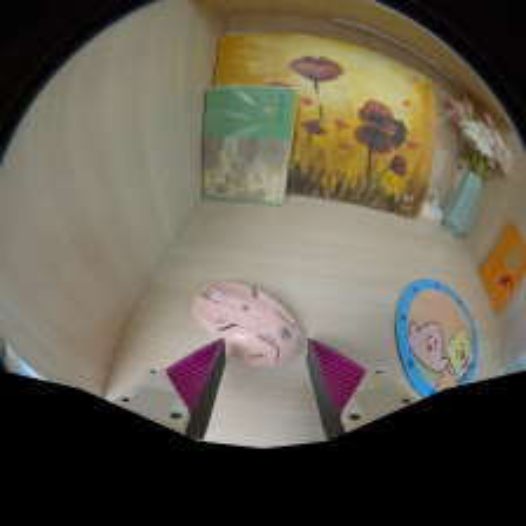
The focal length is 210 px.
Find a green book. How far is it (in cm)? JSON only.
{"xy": [250, 130], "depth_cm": 31.4}
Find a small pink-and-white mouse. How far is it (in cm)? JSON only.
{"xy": [257, 327], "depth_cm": 18.0}
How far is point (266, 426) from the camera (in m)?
0.144
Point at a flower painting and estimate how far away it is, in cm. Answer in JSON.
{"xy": [365, 135], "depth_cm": 31.3}
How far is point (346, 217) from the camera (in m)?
0.375
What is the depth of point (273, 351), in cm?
17.7
